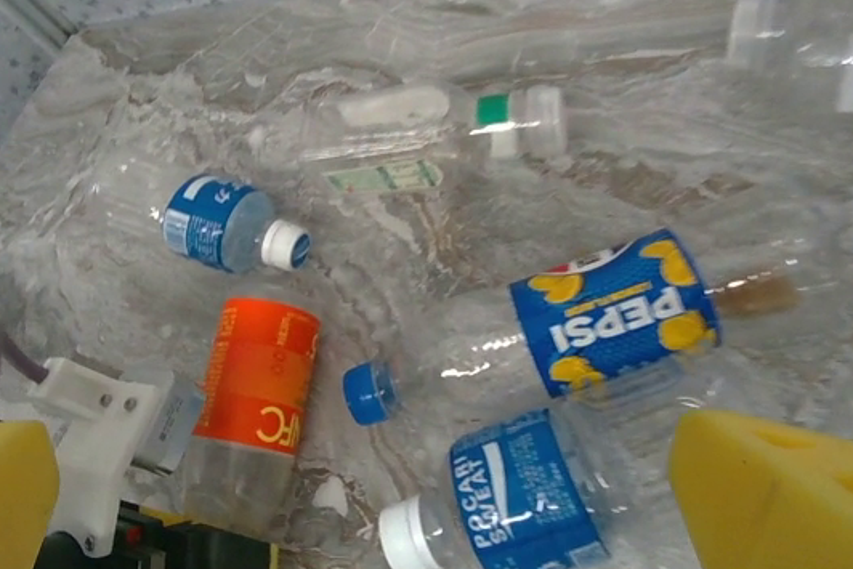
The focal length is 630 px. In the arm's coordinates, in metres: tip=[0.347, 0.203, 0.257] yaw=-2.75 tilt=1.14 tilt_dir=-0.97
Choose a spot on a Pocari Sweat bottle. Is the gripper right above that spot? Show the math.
Pocari Sweat bottle: pixel (523, 505)
Where the gripper would land: below the image
Error right in the image ≈ -0.012 m
Error up in the image ≈ 0.026 m
Image right, in the arm's axes = (cos(yaw), sin(yaw)) = (cos(-2.75), sin(-2.75)) = (-0.924, -0.382)
Image up, in the arm's axes = (-sin(yaw), cos(yaw)) = (0.382, -0.924)
Move = error right × image right + error up × image up = -0.012 × (-0.924, -0.382) + 0.026 × (0.382, -0.924) = (0.021, -0.019) m
Target = tip + move = (0.347, 0.203) + (0.021, -0.019) = (0.368, 0.184) m
Distance to move = √(0.021² + (-0.019)²) = 0.028 m
Lined up (within 0.02 m)? 0.028 ≥ 0.02, so no
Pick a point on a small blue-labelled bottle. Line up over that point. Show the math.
Small blue-labelled bottle: pixel (218, 225)
Where the gripper would land: below the image
Error right in the image ≈ -0.177 m
Error up in the image ≈ 0.210 m
Image right, in the arm's axes = (cos(yaw), sin(yaw)) = (cos(-2.75), sin(-2.75)) = (-0.924, -0.382)
Image up, in the arm's axes = (-sin(yaw), cos(yaw)) = (0.382, -0.924)
Move = error right × image right + error up × image up = -0.177 × (-0.924, -0.382) + 0.210 × (0.382, -0.924) = (0.244, -0.126) m
Target = tip + move = (0.347, 0.203) + (0.244, -0.126) = (0.591, 0.077) m
Distance to move = √(0.244² + (-0.126)²) = 0.275 m
Lined up before moving (within 0.02 m)? 0.275 ≥ 0.02, so no
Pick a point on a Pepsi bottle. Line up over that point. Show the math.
Pepsi bottle: pixel (611, 313)
Where the gripper would land: below the image
Error right in the image ≈ 0.037 m
Error up in the image ≈ 0.097 m
Image right, in the arm's axes = (cos(yaw), sin(yaw)) = (cos(-2.75), sin(-2.75)) = (-0.924, -0.382)
Image up, in the arm's axes = (-sin(yaw), cos(yaw)) = (0.382, -0.924)
Move = error right × image right + error up × image up = 0.037 × (-0.924, -0.382) + 0.097 × (0.382, -0.924) = (0.003, -0.104) m
Target = tip + move = (0.347, 0.203) + (0.003, -0.104) = (0.350, 0.099) m
Distance to move = √(0.003² + (-0.104)²) = 0.104 m
Lined up before moving (within 0.02 m)? 0.104 ≥ 0.02, so no
